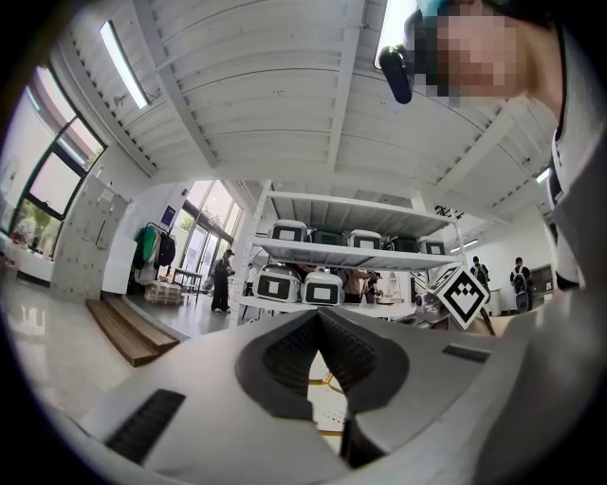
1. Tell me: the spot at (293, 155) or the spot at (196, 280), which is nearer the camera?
spot at (293, 155)
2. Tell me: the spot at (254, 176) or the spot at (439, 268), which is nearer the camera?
spot at (439, 268)
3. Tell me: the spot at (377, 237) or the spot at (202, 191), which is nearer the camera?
spot at (377, 237)
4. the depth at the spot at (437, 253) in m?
1.1
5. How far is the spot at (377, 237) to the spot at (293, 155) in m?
1.5
